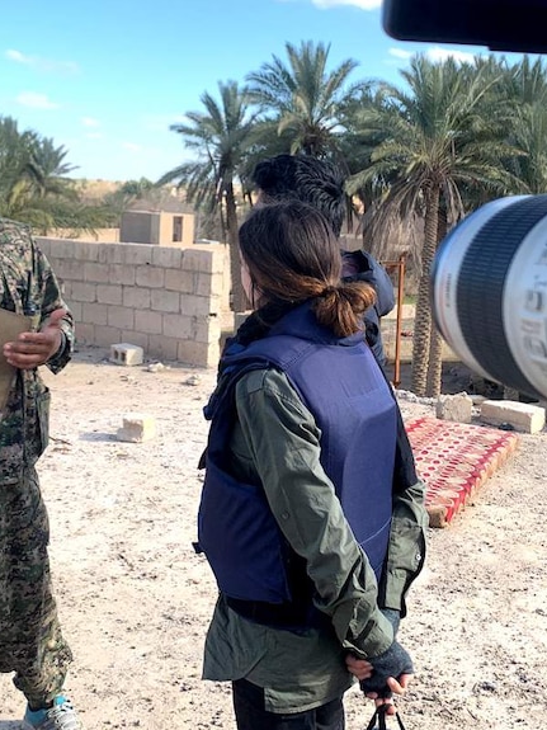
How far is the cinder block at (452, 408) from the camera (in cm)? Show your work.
Edges: (435, 408), (473, 408)
Actual size ≈ 28.3 cm
Size in pixels = 473 - 435 = 38 px
Focal length ≈ 920 px
Distance from the camera = focal length · actual size / size in pixels = 920 · 28.3 / 38 = 685.2 cm
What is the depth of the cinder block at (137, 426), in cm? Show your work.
Edges: (116, 431), (154, 431)
Actual size ≈ 25.4 cm
Size in pixels = 154 - 116 = 38 px
Distance from the camera = focal length · actual size / size in pixels = 920 · 25.4 / 38 = 614.9 cm
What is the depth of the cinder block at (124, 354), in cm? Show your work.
Edges: (109, 353), (144, 356)
Actual size ≈ 36.5 cm
Size in pixels = √((144 - 109)² + (356 - 353)²) = 35 px
Distance from the camera = focal length · actual size / size in pixels = 920 · 36.5 / 35 = 959.4 cm
